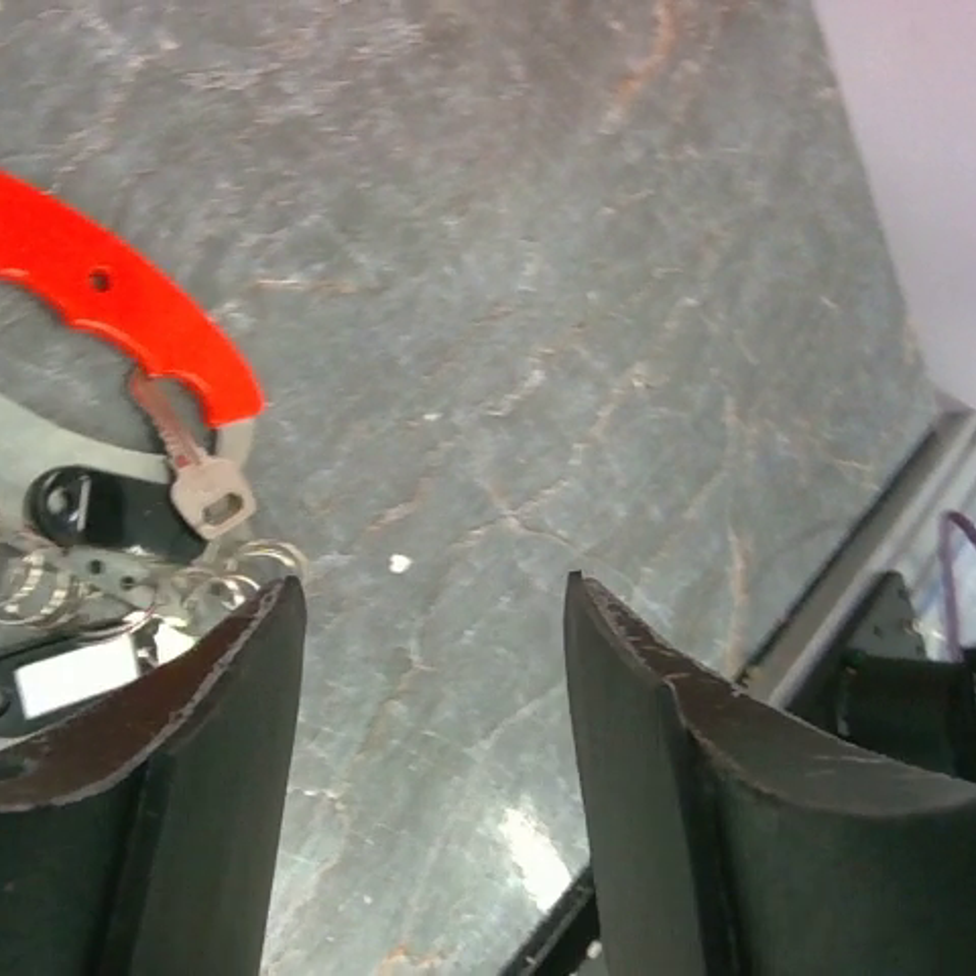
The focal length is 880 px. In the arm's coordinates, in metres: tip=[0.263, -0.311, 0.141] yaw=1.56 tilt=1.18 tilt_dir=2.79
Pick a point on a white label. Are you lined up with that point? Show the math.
White label: at (92, 669)
Where the gripper would land, going straight down: (154, 622)
Error right in the picture ≈ -0.017 m
Error up in the picture ≈ -0.013 m
Picture right, in the arm's axes = (cos(yaw), sin(yaw)) = (cos(1.56), sin(1.56)) = (0.011, 1.000)
Picture up, in the arm's axes = (-sin(yaw), cos(yaw)) = (-1.000, 0.011)
Move = error right × picture right + error up × picture up = -0.017 × (0.011, 1.000) + (-0.013) × (-1.000, 0.011) = (0.013, -0.017) m
Target = tip + move = (0.263, -0.311) + (0.013, -0.017) = (0.276, -0.328) m
Distance to move = √(0.013² + (-0.017)²) = 0.021 m
Lined up (within 0.02 m)? 0.021 ≥ 0.02, so no
